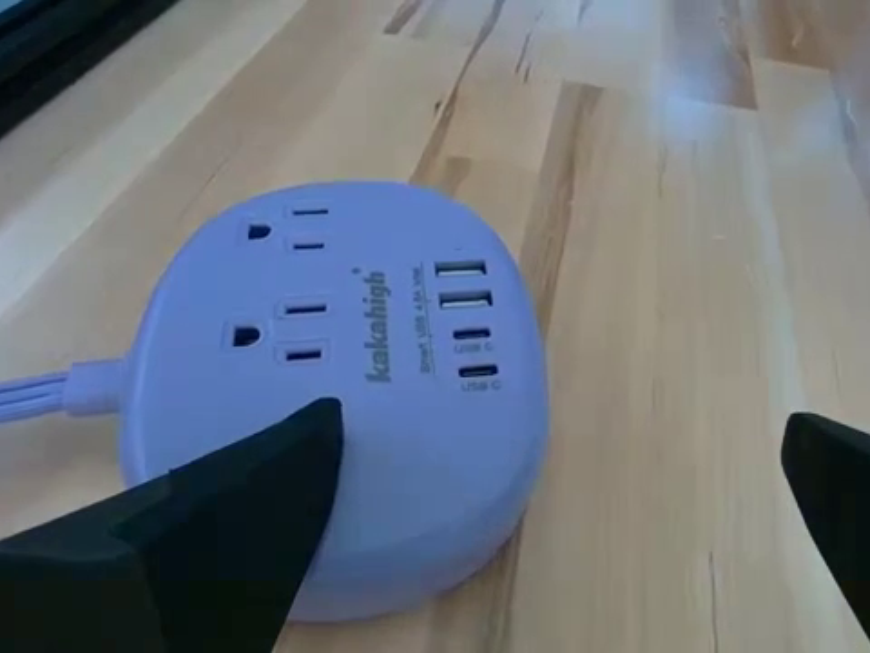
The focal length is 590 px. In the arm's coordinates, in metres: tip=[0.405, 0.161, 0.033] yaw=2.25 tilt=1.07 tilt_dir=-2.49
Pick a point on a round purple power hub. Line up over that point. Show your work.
Round purple power hub: pixel (336, 363)
Spot straight below the gripper: (549, 515)
Offset right in the image ≈ -0.047 m
Offset up in the image ≈ 0.017 m
Image right, in the arm's axes = (cos(yaw), sin(yaw)) = (cos(2.25), sin(2.25)) = (-0.628, 0.778)
Image up, in the arm's axes = (-sin(yaw), cos(yaw)) = (-0.778, -0.628)
Move = offset right * image right + offset up * image up = -0.047 * (-0.628, 0.778) + 0.017 * (-0.778, -0.628) = (0.016, -0.047) m
Goal = tip + move = (0.405, 0.161) + (0.016, -0.047) = (0.421, 0.114) m
Distance to move = sqrt(0.016^2 + (-0.047)^2) = 0.050 m
Lined up to begin with (within 0.02 m)? 0.050 >= 0.02, so no
